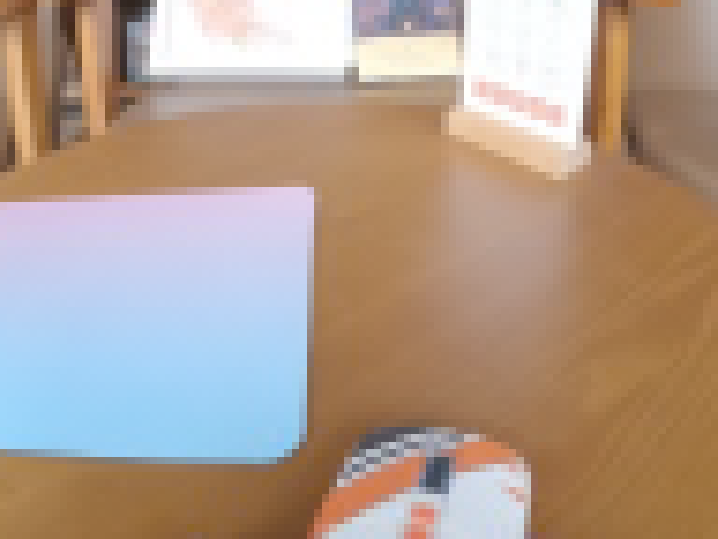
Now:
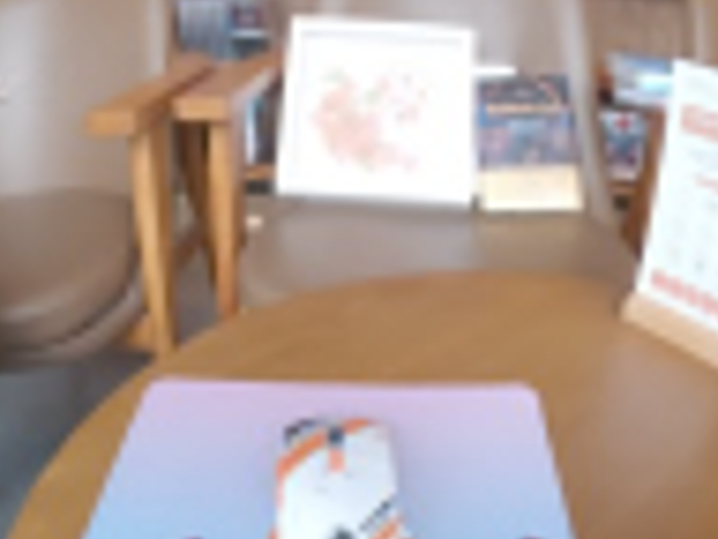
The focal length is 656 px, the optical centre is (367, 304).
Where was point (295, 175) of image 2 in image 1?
[168, 56]
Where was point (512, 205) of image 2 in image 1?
[388, 73]
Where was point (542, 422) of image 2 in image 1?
[312, 217]
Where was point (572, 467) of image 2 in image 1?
[337, 258]
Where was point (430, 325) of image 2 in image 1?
[229, 145]
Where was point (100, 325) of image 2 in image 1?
out of view
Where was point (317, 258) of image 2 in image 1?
[176, 125]
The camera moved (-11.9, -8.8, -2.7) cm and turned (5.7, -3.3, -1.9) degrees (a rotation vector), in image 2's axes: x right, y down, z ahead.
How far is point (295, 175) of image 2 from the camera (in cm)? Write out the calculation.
Same point in image 1: (168, 56)
Lens distortion: too large to triangulate
Depth ~ 94.8 cm
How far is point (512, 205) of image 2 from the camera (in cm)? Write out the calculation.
Same point in image 1: (388, 73)
Lens distortion: too large to triangulate
Depth ~ 92.7 cm
